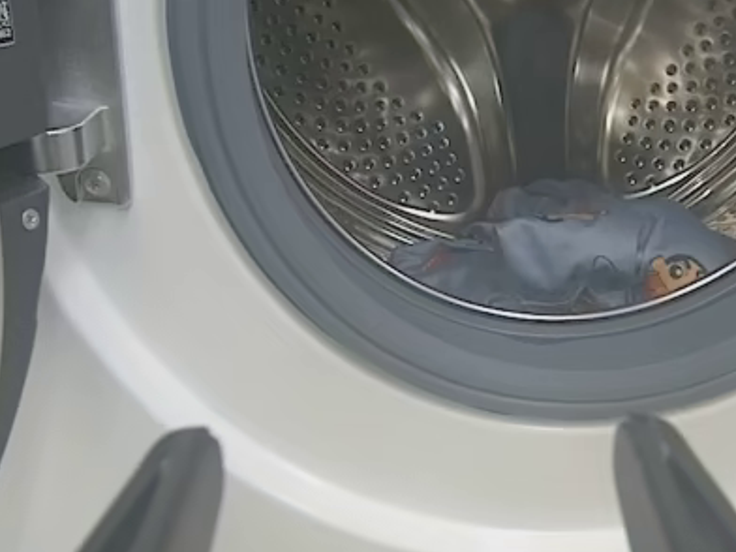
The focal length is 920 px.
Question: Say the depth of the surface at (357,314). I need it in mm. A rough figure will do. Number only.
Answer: 415

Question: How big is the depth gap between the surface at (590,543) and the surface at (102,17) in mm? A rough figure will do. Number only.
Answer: 94

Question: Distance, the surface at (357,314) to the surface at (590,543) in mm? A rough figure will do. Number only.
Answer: 172

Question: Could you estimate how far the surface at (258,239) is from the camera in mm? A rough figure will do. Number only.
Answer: 399

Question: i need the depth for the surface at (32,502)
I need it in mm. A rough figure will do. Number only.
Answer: 445

